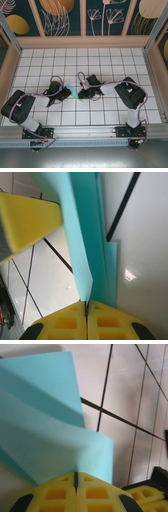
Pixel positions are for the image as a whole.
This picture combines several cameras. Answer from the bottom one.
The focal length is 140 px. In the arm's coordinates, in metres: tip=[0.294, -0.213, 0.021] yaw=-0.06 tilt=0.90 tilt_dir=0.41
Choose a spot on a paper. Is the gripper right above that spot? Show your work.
Paper: at (33, 424)
Where the gripper would land: (63, 474)
Offset right in the image ~ -0.024 m
Offset up in the image ~ 0.038 m
Image right, in the arm's axes = (cos(yaw), sin(yaw)) = (cos(-0.06), sin(-0.06)) = (0.998, -0.060)
Image up, in the arm's axes = (-sin(yaw), cos(yaw)) = (0.060, 0.998)
Move = offset right * image right + offset up * image up = -0.024 * (0.998, -0.060) + 0.038 * (0.060, 0.998) = (-0.022, 0.039) m
Target = tip + move = (0.294, -0.213) + (-0.022, 0.039) = (0.272, -0.174) m
Distance to move = sqrt((-0.022)**2 + 0.039**2) = 0.045 m
Lined up (within 0.02 m)? 0.045 >= 0.02, so no
